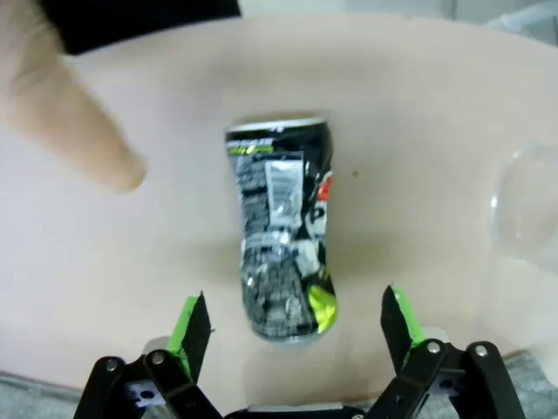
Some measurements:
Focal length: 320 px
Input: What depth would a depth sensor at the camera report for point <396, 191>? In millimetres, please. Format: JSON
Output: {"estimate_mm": 180}
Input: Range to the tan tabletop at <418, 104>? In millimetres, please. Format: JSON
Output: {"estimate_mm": 166}
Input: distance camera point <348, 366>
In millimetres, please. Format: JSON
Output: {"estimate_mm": 213}
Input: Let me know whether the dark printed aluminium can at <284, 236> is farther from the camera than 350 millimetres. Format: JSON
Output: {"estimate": false}
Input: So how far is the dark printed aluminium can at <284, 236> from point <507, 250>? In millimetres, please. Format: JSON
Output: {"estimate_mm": 171}
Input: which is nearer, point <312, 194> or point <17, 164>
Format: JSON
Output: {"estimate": "point <312, 194>"}
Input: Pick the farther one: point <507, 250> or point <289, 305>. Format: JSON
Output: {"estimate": "point <507, 250>"}
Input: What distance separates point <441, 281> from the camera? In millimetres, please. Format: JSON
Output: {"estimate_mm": 195}
